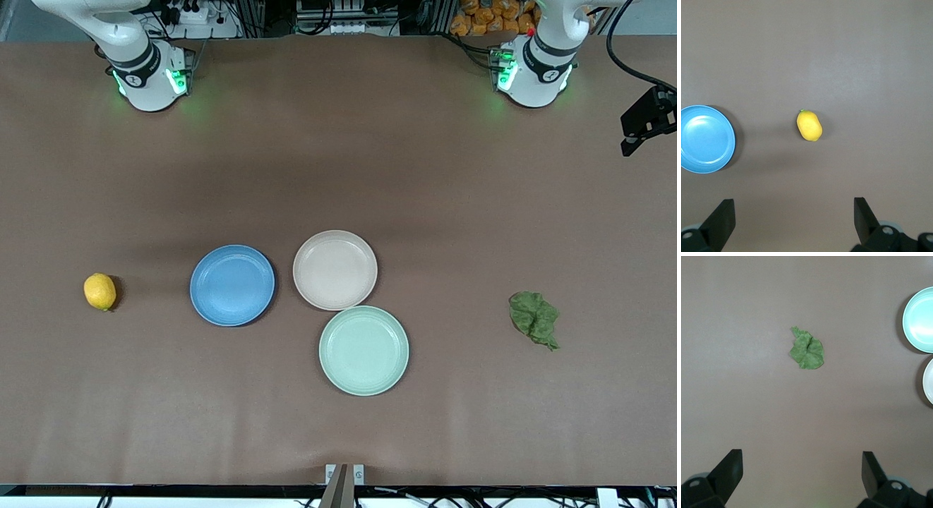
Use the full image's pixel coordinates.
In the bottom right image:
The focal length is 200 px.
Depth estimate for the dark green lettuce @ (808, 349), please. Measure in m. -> Approximately 0.644 metres
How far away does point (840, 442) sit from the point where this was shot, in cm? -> Approximately 67.8 centimetres
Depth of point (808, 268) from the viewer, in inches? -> Approximately 24.8 inches
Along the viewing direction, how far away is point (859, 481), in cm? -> Approximately 68.7 centimetres
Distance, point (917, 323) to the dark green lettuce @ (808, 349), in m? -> Approximately 0.351 metres
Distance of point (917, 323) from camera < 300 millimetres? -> No
